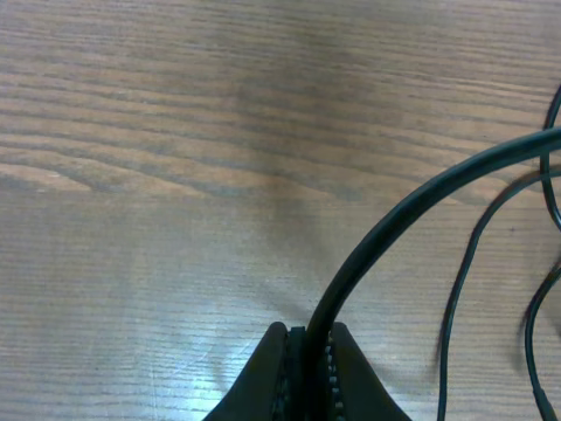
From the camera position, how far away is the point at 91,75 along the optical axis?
0.265 meters

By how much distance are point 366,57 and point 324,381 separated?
0.805 ft

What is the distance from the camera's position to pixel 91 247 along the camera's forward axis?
251 millimetres

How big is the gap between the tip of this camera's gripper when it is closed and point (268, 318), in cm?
15.7

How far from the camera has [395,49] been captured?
270mm

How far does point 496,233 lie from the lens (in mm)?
255

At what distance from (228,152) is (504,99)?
204mm

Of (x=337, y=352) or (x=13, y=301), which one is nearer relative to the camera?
(x=337, y=352)

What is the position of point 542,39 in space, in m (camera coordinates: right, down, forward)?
(0.200, -0.131, 0.273)

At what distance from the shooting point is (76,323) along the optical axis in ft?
0.806

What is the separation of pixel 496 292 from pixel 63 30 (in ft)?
1.137

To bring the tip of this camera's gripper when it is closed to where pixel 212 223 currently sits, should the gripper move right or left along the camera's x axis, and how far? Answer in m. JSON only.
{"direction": "left", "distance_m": 0.051}

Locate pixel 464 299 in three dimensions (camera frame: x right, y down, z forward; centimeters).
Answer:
(12.6, 6.1, 24.9)

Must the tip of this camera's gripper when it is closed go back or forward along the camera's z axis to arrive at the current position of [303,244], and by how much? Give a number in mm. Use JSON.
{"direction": "forward", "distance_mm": 158}

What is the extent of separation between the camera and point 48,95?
10.35 inches

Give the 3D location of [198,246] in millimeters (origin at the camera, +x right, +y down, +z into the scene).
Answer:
(-53, 23, 252)

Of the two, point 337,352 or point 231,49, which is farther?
point 231,49

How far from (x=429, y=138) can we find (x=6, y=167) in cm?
28.3

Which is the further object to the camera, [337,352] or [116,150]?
[116,150]

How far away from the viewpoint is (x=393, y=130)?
10.34 inches

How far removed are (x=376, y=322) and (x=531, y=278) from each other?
0.114 meters

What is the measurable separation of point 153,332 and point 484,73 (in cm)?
29.3

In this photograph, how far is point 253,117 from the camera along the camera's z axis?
26.3cm

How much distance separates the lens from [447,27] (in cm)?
27.3

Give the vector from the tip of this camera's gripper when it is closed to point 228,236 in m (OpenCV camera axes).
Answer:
(-0.040, -0.017, 0.158)
